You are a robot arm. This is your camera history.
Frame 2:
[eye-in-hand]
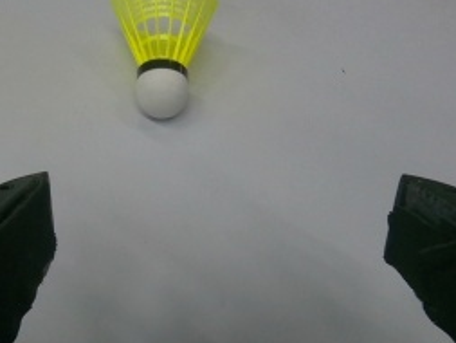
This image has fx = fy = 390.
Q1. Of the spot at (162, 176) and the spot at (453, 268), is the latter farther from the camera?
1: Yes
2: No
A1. 2: No

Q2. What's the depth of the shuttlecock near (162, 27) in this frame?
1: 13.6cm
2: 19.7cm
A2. 2: 19.7cm

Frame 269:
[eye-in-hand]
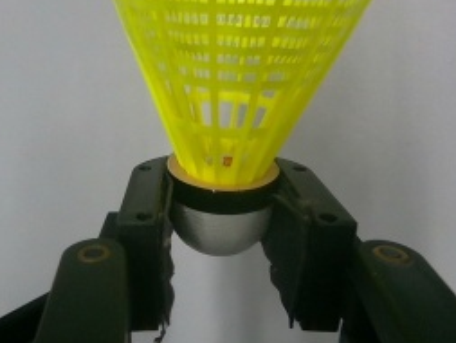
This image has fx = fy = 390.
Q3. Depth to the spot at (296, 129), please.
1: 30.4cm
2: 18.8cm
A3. 2: 18.8cm

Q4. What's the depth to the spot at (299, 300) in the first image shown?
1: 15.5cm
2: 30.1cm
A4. 1: 15.5cm

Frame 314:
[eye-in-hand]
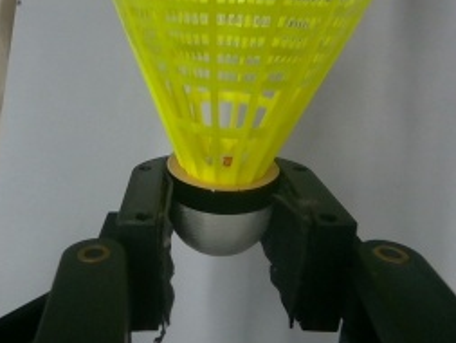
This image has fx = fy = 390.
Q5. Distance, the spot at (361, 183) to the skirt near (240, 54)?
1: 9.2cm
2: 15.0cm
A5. 2: 15.0cm

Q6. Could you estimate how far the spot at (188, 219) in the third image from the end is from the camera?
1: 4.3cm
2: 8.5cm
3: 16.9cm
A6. 3: 16.9cm

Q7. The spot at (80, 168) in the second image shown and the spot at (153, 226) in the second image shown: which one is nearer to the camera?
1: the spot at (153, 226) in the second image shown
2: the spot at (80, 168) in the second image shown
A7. 1: the spot at (153, 226) in the second image shown

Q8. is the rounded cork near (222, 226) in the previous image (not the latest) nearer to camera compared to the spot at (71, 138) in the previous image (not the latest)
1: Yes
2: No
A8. 1: Yes

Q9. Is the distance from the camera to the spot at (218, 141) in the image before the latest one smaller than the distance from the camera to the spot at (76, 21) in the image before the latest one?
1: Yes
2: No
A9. 1: Yes

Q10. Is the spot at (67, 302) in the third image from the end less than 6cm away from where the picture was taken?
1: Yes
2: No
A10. 2: No

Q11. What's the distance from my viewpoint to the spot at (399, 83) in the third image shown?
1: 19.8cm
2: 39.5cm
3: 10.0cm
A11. 1: 19.8cm

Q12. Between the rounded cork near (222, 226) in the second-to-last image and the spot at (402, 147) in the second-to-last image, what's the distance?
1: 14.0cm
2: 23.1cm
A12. 1: 14.0cm

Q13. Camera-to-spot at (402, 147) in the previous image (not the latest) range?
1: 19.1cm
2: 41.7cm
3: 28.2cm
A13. 1: 19.1cm

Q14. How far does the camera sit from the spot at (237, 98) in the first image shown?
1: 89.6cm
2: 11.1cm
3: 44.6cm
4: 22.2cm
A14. 4: 22.2cm

